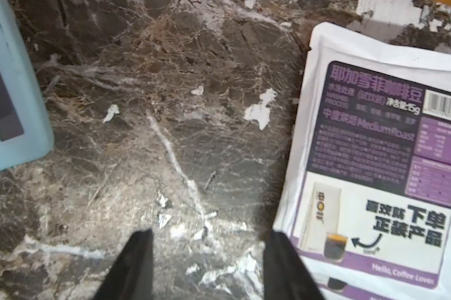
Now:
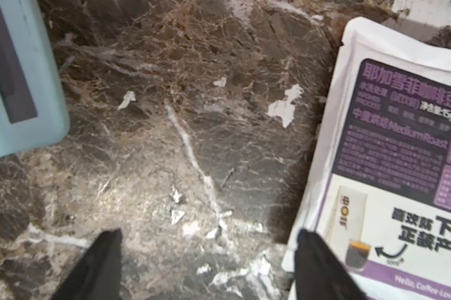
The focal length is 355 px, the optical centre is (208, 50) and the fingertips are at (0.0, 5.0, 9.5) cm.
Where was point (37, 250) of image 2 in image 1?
[34, 260]
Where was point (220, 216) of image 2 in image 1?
[205, 218]
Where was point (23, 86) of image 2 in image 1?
[10, 107]
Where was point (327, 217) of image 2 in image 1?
[304, 213]
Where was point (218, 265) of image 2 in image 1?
[206, 264]
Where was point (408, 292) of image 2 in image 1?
[385, 279]
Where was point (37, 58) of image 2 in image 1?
[21, 80]
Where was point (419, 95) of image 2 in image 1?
[385, 92]
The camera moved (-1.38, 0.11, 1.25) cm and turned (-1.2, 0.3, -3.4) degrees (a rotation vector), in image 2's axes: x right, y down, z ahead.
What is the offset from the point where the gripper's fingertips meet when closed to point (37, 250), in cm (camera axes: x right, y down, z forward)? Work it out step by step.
Same point in image 1: (34, 260)
Lens distortion: small
Corrected for the turn = (34, 260) rotated by (1.2, -0.3, 3.4) degrees = (22, 240)
Shift in x = 22 - 37 = -15 px
Pixels from centre = 22 - 208 = -186 px
Depth = (focal length * move right - pixels from centre * move ahead) / shift = (355 * (-1.38) - (-186) * 1.25) / (-15) = (-489.9 - (-232.5)) / (-15) = -257.4 / (-15) = 17.2 cm
Right of the camera: about -8.3 cm
Down from the camera: about 9.1 cm
Offset = (right, down, depth) - fingertips = (-8.3, 9.1, 17.2) - (0.0, 5.0, 9.5) = (-8.3, 4.1, 7.7) cm
Between the fingers? no
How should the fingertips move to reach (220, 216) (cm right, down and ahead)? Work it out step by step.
Same point in image 1: (205, 218)
Lens distortion: small
Corrected for the turn = (205, 218) rotated by (1.2, -0.3, 3.4) degrees = (194, 208)
Shift in x = 194 - 220 = -26 px
Pixels from centre = 194 - 208 = -14 px
Depth = (focal length * move right - pixels from centre * move ahead) / shift = (355 * (-1.38) - (-14) * 1.25) / (-26) = (-489.9 - (-17.5)) / (-26) = -472.4 / (-26) = 18.2 cm
Right of the camera: about 0.6 cm
Down from the camera: about 8.0 cm
Offset = (right, down, depth) - fingertips = (0.6, 8.0, 18.2) - (0.0, 5.0, 9.5) = (0.6, 3.0, 8.7) cm
Between the fingers? no
